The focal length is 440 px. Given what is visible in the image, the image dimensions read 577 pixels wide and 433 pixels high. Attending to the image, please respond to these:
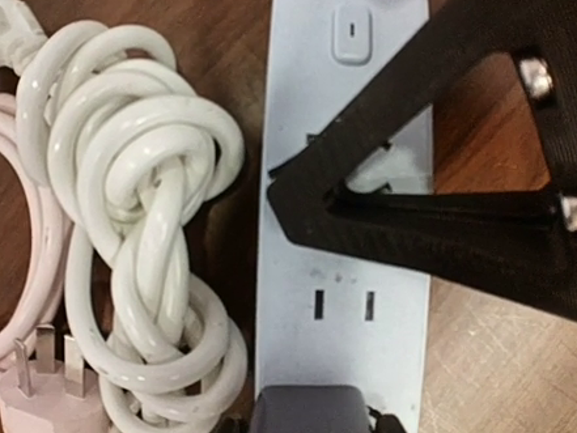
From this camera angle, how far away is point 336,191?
0.314ft

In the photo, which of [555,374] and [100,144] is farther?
[555,374]

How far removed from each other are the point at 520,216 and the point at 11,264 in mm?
160

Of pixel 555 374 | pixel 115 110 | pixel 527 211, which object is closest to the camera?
pixel 527 211

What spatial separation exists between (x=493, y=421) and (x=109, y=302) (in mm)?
142

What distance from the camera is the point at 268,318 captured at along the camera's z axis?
0.108m

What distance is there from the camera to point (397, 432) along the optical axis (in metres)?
0.082

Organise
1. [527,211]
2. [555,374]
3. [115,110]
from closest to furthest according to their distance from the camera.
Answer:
[527,211] → [115,110] → [555,374]

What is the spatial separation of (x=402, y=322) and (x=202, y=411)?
55 millimetres

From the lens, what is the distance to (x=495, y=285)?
2.81 inches

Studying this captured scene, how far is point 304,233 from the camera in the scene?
9.8 centimetres

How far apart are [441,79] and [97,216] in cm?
8.3

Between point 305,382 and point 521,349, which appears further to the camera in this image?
point 521,349

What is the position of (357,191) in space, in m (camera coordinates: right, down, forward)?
(0.016, -0.006, 0.100)

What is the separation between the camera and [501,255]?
69 mm

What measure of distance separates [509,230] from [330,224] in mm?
37

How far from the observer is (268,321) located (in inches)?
4.24

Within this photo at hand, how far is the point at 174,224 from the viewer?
10.1 centimetres

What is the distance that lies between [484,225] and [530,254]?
1.3 centimetres

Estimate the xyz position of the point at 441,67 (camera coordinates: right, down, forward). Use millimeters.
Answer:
(23, -22, 60)

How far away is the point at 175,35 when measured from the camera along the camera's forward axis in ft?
0.455

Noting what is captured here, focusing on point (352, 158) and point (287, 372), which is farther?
point (287, 372)

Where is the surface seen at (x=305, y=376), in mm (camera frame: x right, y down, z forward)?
(4, 41, 107)
